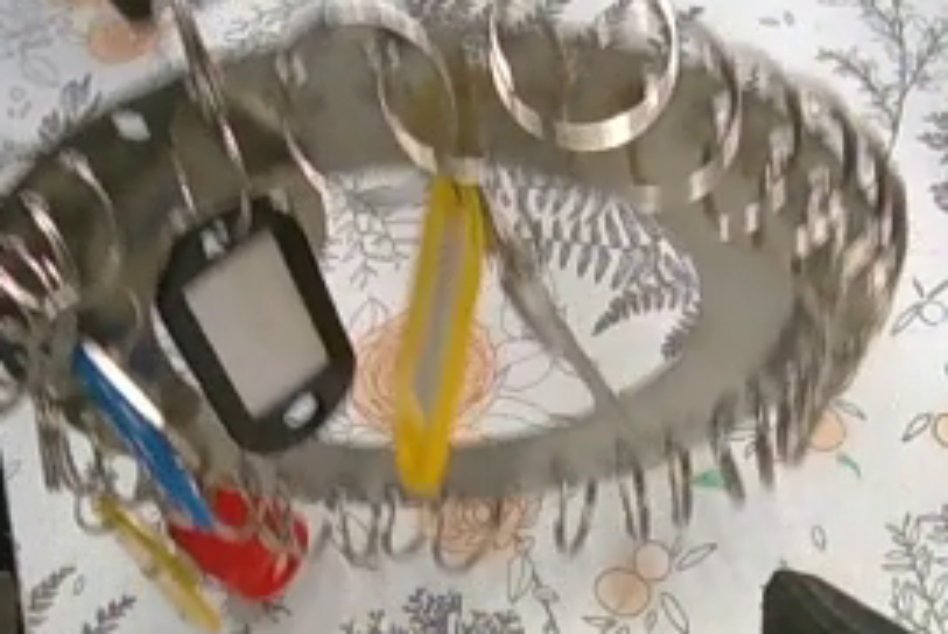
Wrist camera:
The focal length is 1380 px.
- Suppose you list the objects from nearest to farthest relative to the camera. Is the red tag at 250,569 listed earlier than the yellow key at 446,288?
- no
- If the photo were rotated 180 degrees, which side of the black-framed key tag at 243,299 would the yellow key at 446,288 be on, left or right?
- left
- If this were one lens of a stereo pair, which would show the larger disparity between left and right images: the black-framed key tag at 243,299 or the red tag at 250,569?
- the black-framed key tag
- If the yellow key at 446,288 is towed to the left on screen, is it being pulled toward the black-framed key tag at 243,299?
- yes
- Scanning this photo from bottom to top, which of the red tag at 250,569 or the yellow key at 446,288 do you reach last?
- the yellow key
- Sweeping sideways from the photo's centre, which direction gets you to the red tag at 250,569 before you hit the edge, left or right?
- left
